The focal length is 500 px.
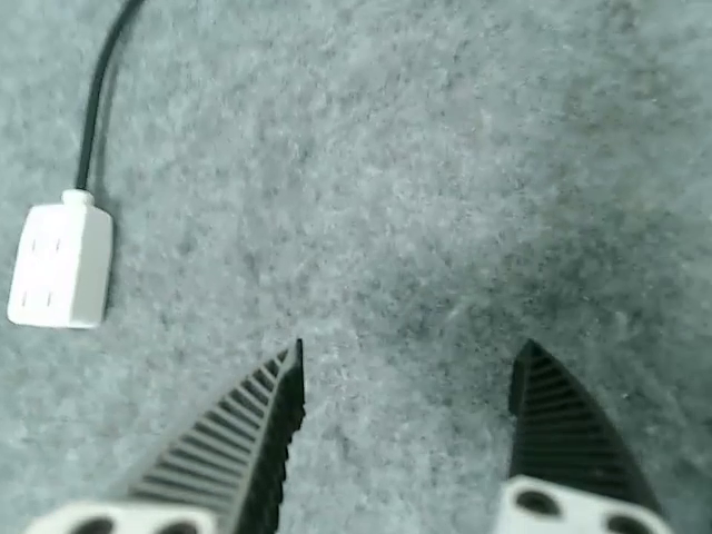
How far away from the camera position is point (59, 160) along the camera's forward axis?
0.225 meters

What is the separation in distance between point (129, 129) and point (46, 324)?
8.8 cm

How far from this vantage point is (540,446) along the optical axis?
0.289 feet

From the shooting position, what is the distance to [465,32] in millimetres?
189

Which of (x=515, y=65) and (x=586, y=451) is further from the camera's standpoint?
(x=515, y=65)

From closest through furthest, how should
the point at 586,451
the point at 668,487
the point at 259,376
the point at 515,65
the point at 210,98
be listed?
the point at 586,451 → the point at 259,376 → the point at 668,487 → the point at 515,65 → the point at 210,98

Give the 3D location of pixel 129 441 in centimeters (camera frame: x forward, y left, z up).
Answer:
(18.9, 8.4, -6.5)

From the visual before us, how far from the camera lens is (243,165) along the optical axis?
201 millimetres

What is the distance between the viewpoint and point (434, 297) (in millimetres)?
171

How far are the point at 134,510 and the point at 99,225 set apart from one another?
153mm

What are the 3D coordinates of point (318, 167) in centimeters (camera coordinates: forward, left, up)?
(19.2, 1.3, 3.9)

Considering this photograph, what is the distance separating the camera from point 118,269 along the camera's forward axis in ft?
0.675

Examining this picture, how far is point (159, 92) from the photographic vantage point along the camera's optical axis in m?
0.219

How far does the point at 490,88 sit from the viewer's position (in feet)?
0.597

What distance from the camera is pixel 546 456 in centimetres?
8.6

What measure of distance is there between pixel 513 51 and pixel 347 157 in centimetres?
7.1

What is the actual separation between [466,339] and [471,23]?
4.65 inches

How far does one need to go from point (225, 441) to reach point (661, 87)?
0.570ft

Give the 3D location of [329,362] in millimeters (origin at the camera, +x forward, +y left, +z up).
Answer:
(176, 8, -33)

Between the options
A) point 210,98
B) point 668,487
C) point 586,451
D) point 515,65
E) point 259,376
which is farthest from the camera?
point 210,98

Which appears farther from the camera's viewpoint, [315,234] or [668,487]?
[315,234]

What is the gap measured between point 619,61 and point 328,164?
0.352ft

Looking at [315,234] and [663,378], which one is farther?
[315,234]
